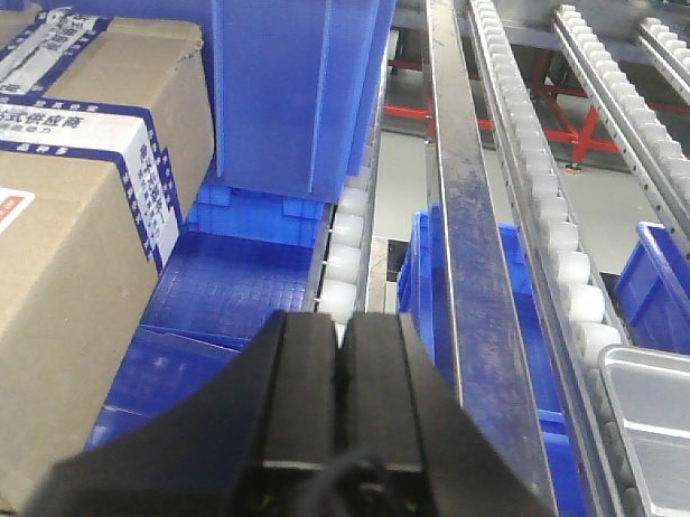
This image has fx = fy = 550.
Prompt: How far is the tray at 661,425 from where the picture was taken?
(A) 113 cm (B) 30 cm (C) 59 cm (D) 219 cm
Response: (B)

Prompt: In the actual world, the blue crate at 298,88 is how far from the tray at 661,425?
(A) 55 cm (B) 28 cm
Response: (B)

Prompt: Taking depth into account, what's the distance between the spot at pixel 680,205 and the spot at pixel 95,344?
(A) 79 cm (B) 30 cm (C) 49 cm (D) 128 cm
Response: (C)

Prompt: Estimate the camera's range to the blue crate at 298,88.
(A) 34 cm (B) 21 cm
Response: (A)

